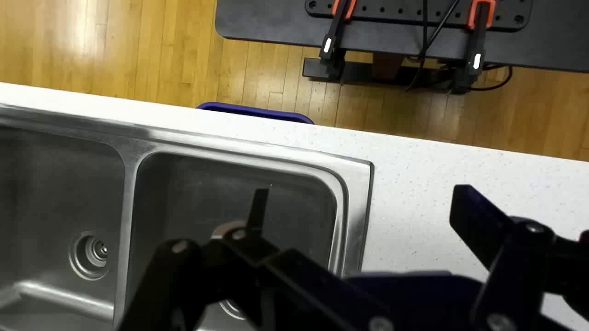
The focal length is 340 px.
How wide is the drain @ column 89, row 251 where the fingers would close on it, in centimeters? Best guess: 9.0 centimeters.
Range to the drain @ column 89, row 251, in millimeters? 802 millimeters or so.
